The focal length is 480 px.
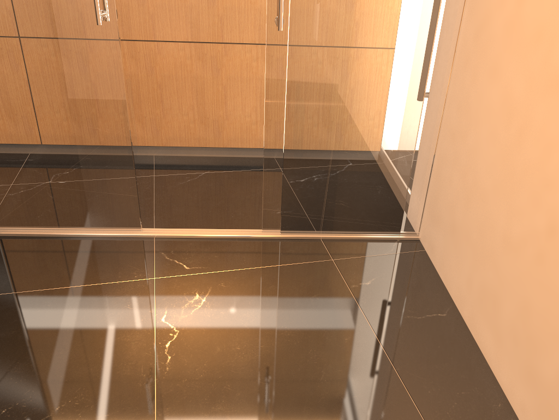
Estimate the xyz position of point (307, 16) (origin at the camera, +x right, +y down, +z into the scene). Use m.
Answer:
(0.14, -0.95, 2.39)

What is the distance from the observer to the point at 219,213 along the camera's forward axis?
10.6ft

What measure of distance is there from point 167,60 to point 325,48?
1644 mm

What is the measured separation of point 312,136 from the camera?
269cm

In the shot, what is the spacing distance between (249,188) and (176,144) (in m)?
0.84

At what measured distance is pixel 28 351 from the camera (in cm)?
210

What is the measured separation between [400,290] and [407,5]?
1441mm

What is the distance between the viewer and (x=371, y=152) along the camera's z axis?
2.75 meters

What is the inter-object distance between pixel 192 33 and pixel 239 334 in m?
2.36

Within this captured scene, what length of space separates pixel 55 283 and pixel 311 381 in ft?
4.72

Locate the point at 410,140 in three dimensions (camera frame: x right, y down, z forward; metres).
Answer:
(0.73, -0.39, 2.72)

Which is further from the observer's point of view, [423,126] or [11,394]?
[423,126]

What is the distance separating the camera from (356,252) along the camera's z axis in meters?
2.88

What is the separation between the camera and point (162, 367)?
2.04 meters

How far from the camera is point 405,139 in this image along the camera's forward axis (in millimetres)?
2718

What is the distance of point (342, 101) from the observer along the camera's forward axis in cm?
260

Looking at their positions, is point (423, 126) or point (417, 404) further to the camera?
point (423, 126)

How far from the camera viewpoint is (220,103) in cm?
383

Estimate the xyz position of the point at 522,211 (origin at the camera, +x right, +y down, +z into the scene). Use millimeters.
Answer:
(939, 5, 1874)

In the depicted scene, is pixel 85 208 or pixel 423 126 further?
pixel 85 208

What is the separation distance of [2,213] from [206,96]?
66.5 inches

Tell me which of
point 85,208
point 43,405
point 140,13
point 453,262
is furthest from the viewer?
point 140,13

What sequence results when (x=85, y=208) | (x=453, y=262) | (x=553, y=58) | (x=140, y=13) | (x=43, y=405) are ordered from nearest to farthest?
1. (x=553, y=58)
2. (x=43, y=405)
3. (x=453, y=262)
4. (x=85, y=208)
5. (x=140, y=13)
